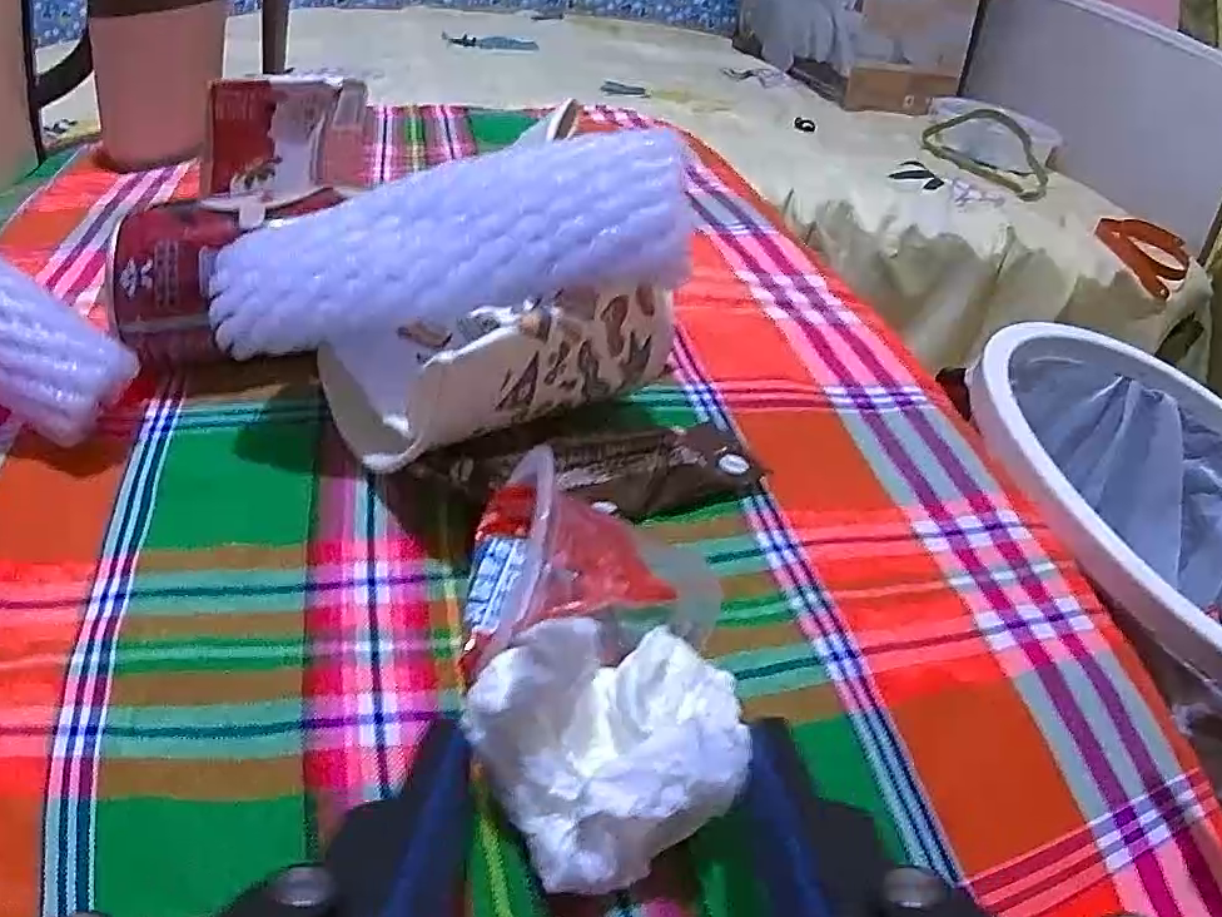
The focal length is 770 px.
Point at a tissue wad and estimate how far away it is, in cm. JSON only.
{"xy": [602, 764], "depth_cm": 10.9}
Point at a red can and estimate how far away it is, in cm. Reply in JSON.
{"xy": [164, 251], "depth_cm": 17.6}
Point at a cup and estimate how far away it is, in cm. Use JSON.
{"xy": [158, 8], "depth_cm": 27.8}
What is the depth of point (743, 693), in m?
0.156
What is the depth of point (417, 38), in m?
1.052
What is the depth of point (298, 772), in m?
0.127
